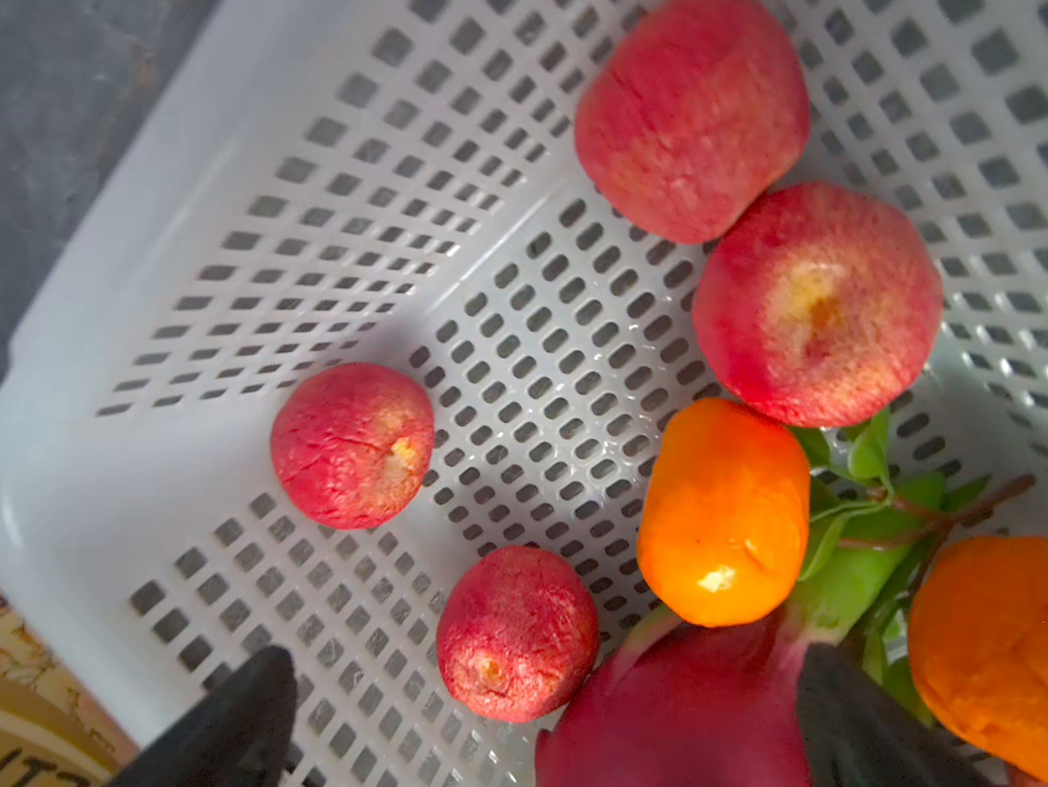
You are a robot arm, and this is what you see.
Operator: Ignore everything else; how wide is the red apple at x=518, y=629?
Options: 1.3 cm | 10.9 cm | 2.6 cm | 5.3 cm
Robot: 5.3 cm
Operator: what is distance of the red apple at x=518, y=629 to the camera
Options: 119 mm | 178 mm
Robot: 178 mm
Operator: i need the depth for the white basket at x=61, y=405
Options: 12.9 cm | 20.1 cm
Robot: 12.9 cm
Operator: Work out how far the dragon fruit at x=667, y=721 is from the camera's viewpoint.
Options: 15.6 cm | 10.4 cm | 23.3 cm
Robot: 15.6 cm
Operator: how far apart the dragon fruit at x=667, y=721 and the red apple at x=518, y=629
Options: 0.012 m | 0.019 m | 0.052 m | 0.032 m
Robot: 0.052 m
